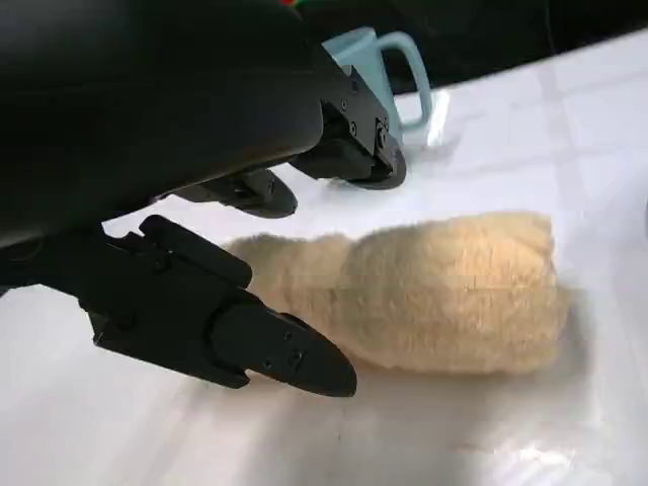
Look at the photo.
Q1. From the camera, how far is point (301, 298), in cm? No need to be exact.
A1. 16 cm

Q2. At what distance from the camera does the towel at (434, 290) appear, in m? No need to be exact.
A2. 0.13 m

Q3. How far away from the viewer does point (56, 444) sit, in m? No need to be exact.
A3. 0.25 m

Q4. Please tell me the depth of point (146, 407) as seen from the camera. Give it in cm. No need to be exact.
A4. 24 cm

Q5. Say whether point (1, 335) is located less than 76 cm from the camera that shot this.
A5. yep

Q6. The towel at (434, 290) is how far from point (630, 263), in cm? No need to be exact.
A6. 10 cm

